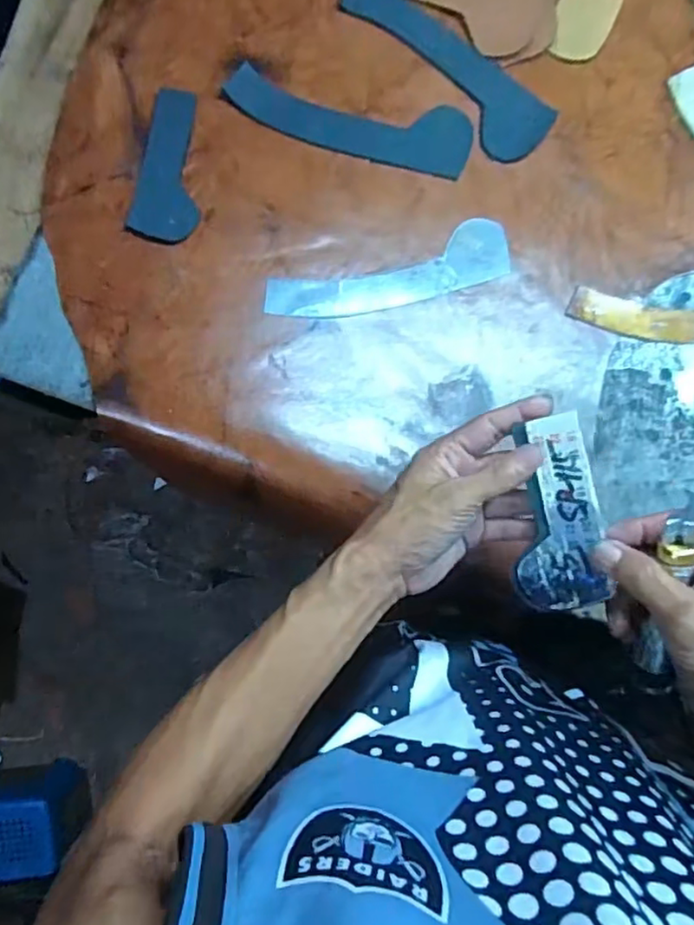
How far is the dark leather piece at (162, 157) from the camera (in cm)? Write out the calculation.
Opposite edges: (193, 93), (157, 243)
Real size ≈ 12.7 cm
Apparent size = √((193 − 157)² + (243 − 93)²) = 154 px
Focal length ≈ 620 px
Distance from the camera = focal length × real size ÷ apparent size = 620 × 12.7 ÷ 154 = 51.1 cm
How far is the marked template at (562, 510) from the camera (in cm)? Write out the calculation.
Opposite edges: (540, 418), (566, 611)
Real size ≈ 12.1 cm
Apparent size = √((566 − 540)² + (611 − 418)²) = 195 px
Distance from the camera = focal length × real size ÷ apparent size = 620 × 12.1 ÷ 195 = 38.5 cm
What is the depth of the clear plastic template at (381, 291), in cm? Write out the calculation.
Opposite edges: (263, 312), (507, 240)
Real size ≈ 20.8 cm
Apparent size = √((507 − 263)² + (312 − 240)²) = 254 px
Distance from the camera = focal length × real size ÷ apparent size = 620 × 20.8 ÷ 254 = 50.8 cm
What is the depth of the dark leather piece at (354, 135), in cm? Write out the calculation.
Opposite edges: (221, 91), (471, 149)
Real size ≈ 21.3 cm
Apparent size = √((471 − 221)² + (149 − 91)²) = 257 px
Distance from the camera = focal length × real size ÷ apparent size = 620 × 21.3 ÷ 257 = 51.4 cm
